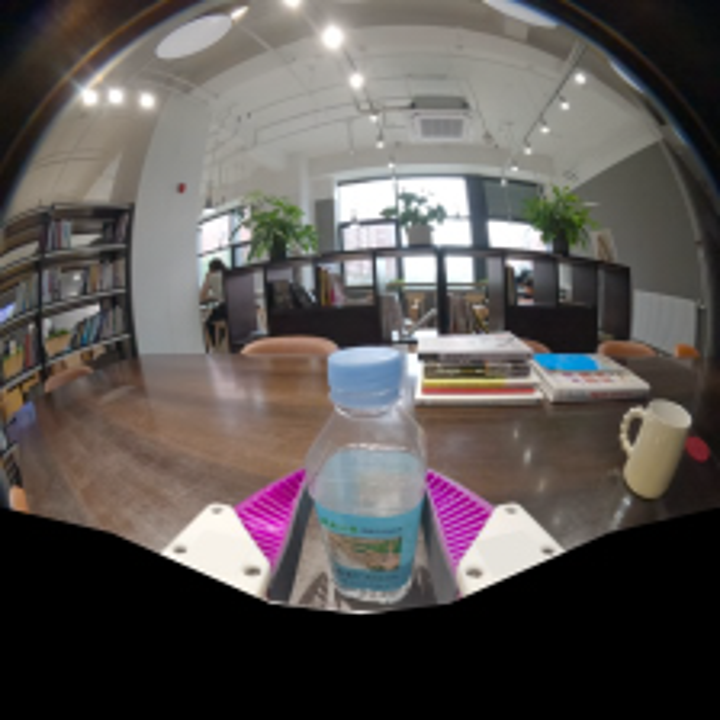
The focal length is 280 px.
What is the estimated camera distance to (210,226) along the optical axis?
5952mm

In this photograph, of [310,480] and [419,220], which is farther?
[419,220]

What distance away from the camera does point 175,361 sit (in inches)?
37.65

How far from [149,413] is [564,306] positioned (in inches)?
77.30

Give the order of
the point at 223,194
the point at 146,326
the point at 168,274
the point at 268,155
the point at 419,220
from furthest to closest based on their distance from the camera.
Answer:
the point at 223,194 → the point at 268,155 → the point at 168,274 → the point at 146,326 → the point at 419,220

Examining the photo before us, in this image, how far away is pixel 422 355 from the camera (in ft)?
1.714

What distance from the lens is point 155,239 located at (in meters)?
2.008

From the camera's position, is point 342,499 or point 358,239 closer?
point 342,499

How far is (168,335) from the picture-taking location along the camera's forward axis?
2.335 meters

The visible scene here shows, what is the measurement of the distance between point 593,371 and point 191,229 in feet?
11.212

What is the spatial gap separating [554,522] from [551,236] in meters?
1.915

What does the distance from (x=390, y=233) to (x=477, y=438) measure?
5980 mm

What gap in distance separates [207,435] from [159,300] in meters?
2.573

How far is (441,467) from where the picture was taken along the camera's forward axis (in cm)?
29.8

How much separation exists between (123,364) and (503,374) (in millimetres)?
1497

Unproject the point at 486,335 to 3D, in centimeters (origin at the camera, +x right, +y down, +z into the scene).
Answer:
(30.6, -5.6, 63.6)

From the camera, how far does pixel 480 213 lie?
5109mm

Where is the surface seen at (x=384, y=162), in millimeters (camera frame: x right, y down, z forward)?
(472, -4028, 4710)

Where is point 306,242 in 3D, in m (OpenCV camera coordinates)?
(-0.387, -0.833, 1.870)

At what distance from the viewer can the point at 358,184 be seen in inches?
214.47

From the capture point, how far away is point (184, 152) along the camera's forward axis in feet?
6.538

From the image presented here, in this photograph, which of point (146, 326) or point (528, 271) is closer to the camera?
point (146, 326)

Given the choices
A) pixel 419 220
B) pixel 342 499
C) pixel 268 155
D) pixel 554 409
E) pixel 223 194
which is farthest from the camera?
pixel 223 194
